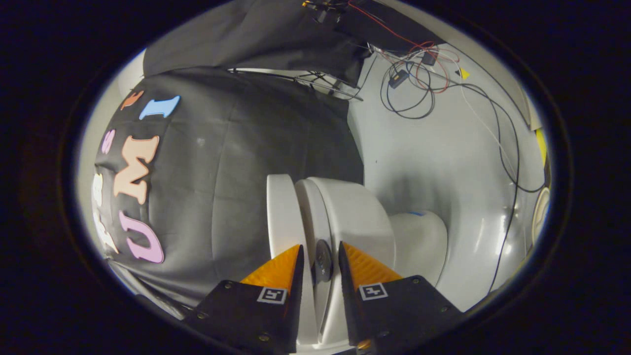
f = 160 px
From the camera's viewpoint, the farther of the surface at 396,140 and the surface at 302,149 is the surface at 302,149.
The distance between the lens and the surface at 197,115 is 51.8 cm.
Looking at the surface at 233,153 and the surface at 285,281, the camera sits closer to the surface at 285,281.
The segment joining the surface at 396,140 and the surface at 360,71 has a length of 69.5 cm.
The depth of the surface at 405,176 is 51.2 cm.
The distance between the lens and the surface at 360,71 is 79.1 cm.
